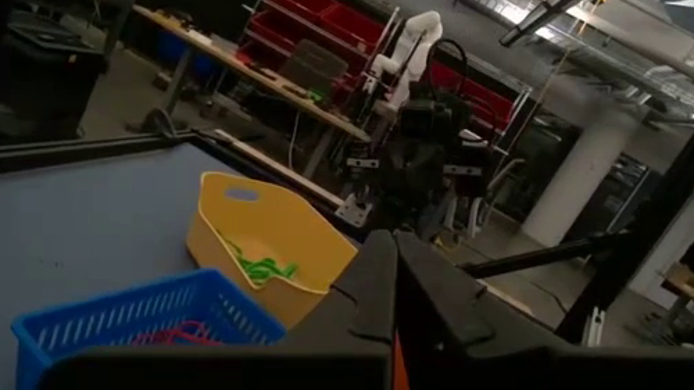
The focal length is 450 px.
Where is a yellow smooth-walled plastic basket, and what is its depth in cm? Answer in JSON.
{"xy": [253, 213], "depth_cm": 53.8}
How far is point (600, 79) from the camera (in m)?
4.618
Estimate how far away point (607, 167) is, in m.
4.560
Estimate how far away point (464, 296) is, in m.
0.072
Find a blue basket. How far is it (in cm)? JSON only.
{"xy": [146, 310], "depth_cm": 31.1}
